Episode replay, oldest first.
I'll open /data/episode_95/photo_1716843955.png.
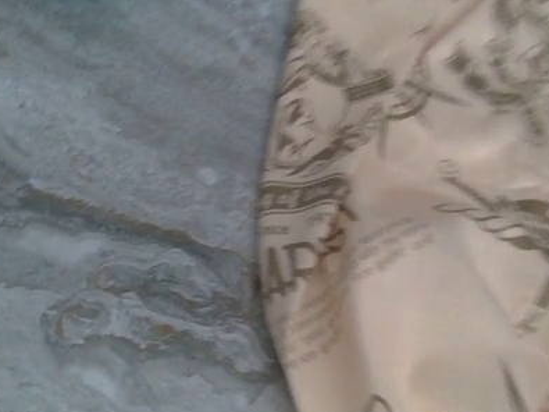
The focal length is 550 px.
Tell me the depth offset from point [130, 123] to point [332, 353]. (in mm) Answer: Just about -40 mm.
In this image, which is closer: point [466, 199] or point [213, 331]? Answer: point [213, 331]
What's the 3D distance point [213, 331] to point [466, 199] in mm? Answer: Roughly 183 mm in a straight line.
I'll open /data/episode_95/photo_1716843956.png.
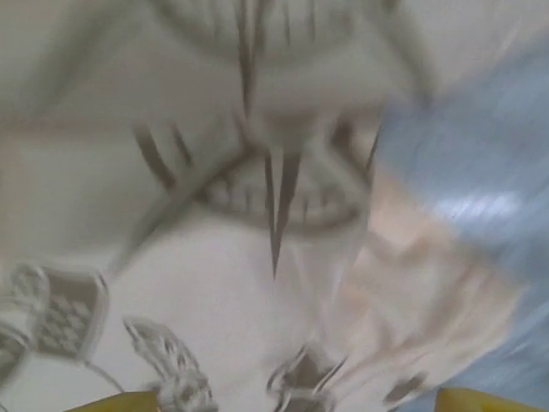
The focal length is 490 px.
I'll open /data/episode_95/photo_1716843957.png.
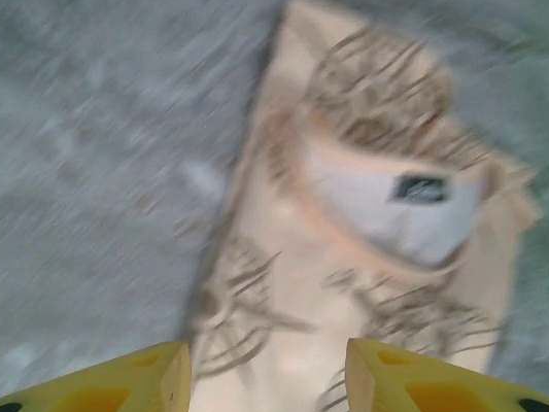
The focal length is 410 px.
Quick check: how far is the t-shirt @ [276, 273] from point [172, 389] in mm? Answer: approx 150 mm
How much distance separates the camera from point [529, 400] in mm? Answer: I'd estimate 64 mm.
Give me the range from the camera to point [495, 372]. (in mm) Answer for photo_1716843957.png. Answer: That's 344 mm.
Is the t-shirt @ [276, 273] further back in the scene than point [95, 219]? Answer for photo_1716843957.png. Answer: Yes
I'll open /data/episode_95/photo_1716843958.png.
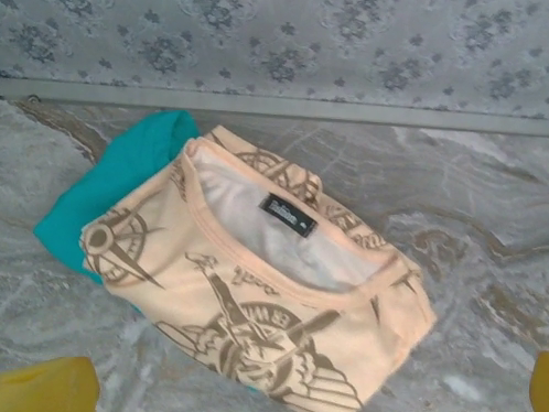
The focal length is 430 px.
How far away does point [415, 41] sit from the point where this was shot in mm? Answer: Looks like 384 mm.
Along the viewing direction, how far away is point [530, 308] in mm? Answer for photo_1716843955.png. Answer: Point [530, 308] sits about 284 mm away.
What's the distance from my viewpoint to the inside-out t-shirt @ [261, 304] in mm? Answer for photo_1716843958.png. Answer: Looks like 296 mm.
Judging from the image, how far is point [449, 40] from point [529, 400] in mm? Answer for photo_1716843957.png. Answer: Roughly 276 mm in a straight line.
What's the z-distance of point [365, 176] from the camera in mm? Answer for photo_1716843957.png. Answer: Maybe 222 mm.
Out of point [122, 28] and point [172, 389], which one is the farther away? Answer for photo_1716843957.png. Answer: Farther: point [122, 28]
